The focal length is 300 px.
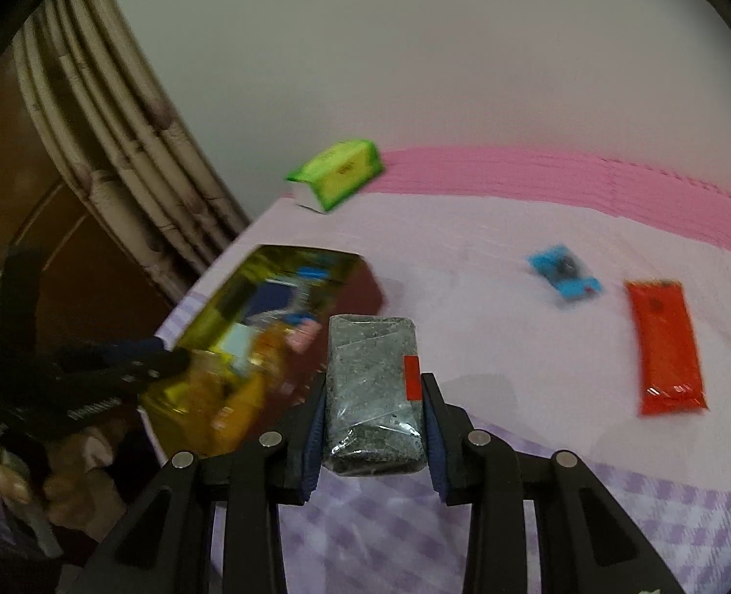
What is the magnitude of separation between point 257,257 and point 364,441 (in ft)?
0.997

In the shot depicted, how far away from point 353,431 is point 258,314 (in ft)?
0.778

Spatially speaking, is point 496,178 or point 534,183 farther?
point 496,178

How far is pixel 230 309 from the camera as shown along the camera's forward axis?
0.329 m

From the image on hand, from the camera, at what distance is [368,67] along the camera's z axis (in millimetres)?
390

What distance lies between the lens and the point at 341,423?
0.094 metres

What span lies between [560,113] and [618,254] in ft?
0.773

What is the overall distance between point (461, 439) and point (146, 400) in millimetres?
324

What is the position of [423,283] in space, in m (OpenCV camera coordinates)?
(0.052, -0.013, 0.267)

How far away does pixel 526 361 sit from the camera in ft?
0.589

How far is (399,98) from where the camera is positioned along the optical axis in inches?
16.33

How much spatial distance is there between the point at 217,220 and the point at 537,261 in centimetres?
106.6

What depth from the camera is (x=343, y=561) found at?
13.2cm

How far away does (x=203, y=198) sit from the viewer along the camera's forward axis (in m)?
0.936

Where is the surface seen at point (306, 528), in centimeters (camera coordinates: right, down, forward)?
(-4.1, 15.5, 15.5)

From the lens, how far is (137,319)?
90.2 cm

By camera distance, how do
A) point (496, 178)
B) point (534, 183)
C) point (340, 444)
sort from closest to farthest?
point (340, 444), point (534, 183), point (496, 178)

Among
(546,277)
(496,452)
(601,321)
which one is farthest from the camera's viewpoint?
(546,277)

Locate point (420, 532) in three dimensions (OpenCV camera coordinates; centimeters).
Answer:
(3.1, 13.6, 13.2)

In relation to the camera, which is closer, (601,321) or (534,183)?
(601,321)

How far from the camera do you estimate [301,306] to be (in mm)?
288

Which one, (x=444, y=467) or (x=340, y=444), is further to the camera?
(x=340, y=444)

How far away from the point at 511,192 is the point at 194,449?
1.412ft
